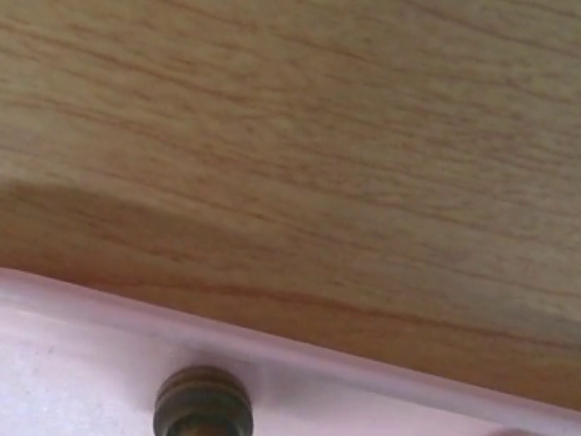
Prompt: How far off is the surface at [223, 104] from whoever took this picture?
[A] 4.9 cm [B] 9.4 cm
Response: [B]

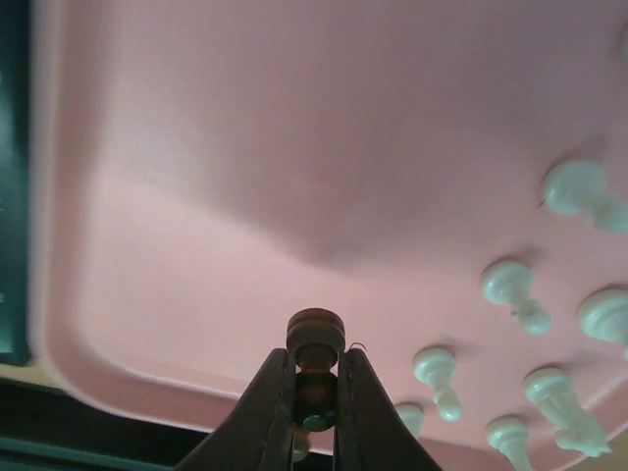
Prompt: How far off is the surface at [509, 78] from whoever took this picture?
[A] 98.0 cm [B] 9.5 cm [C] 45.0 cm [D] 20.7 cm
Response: [B]

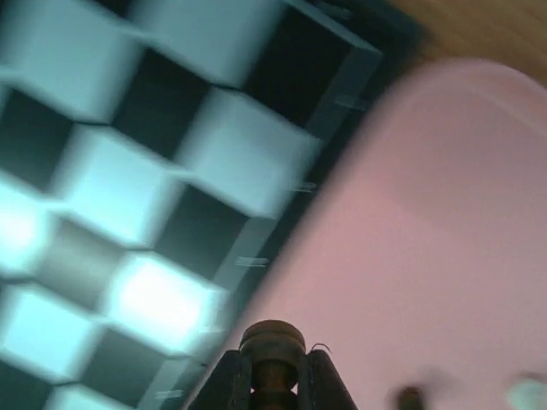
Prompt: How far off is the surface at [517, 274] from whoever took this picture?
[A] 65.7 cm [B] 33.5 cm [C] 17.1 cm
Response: [C]

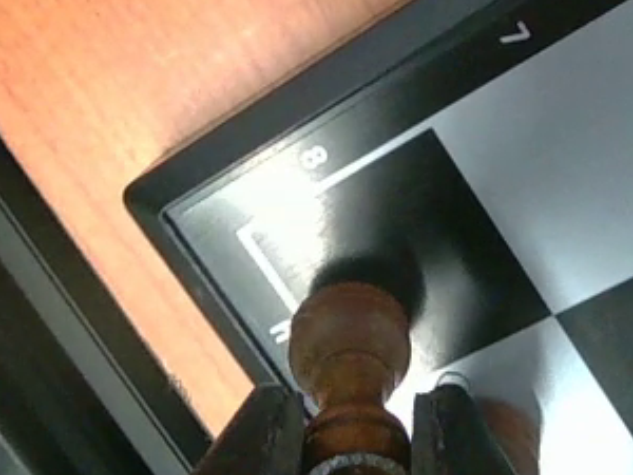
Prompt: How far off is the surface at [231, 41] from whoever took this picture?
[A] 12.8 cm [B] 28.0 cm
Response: [A]

